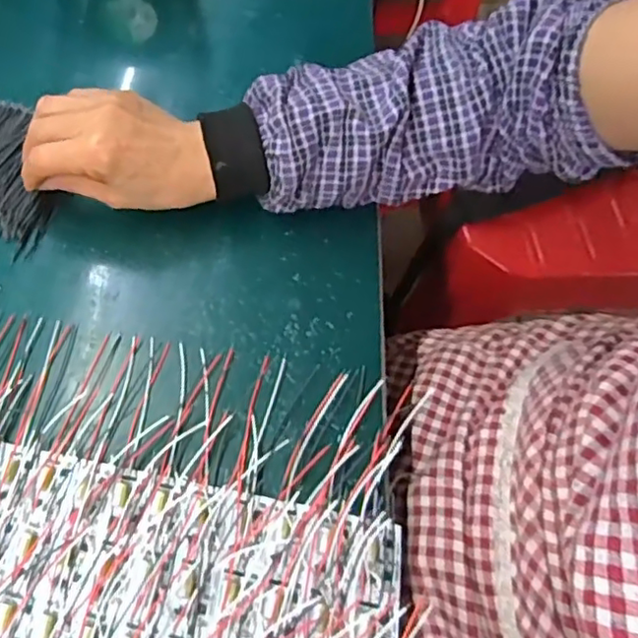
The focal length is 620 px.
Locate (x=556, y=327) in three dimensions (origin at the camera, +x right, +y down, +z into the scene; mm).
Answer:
(153, 0, 486)

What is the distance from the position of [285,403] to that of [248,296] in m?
0.072

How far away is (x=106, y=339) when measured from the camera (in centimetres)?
37.8

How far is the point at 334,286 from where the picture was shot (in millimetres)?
410

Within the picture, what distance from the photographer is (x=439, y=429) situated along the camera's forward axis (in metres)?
0.456

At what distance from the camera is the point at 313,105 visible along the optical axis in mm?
364

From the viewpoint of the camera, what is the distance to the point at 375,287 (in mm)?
412

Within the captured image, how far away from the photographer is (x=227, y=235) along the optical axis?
0.412m

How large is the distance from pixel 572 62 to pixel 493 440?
21.5 cm

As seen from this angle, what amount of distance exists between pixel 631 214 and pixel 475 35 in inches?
16.94

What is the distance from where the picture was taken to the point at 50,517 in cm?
33.3

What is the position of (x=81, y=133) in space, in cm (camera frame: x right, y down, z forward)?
(-14.6, -11.4, 34.2)

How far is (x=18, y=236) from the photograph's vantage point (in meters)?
0.394

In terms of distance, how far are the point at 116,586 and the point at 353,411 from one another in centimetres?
16.2

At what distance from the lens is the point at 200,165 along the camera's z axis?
37.1 centimetres

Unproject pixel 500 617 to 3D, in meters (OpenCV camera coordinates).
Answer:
(0.083, 0.149, 0.371)
